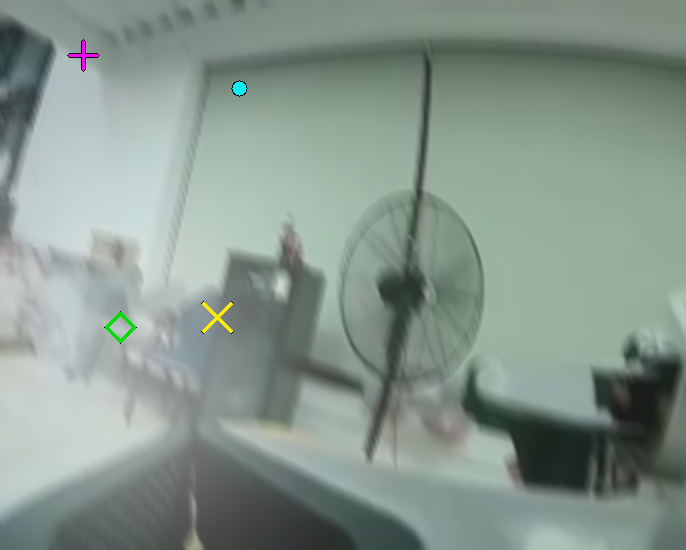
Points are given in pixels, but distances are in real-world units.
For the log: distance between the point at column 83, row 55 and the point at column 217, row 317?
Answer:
2.89 meters
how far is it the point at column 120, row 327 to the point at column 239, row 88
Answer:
2.05 meters
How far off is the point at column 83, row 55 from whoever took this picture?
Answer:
2.50 meters
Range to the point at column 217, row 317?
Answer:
1.74 meters
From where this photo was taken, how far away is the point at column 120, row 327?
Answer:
2.07 meters
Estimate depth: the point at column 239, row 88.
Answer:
2.69 meters
